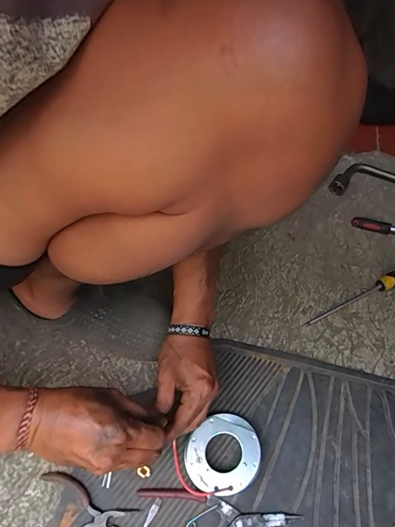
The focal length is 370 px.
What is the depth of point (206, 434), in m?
0.442
